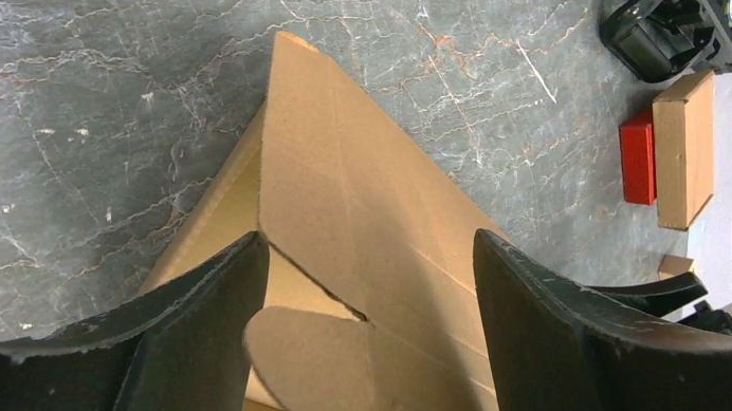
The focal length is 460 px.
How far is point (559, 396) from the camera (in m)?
0.08
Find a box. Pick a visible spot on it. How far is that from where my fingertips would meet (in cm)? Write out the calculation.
Where the fingertips would meet: at (369, 242), depth ≈ 14.9 cm
Box: at (683, 104), depth ≈ 39.2 cm
Ahead = object depth - fingertip depth = 39.2 - 14.9 = 24.3 cm
Right of the fingertips ≈ 26.9 cm
Down from the fingertips ≈ -8.9 cm
Distance = √(ahead² + right² + down²) = √(24.3² + 26.9² + (-8.9)²) = 37.3 cm
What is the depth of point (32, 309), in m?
0.16
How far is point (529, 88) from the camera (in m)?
0.34
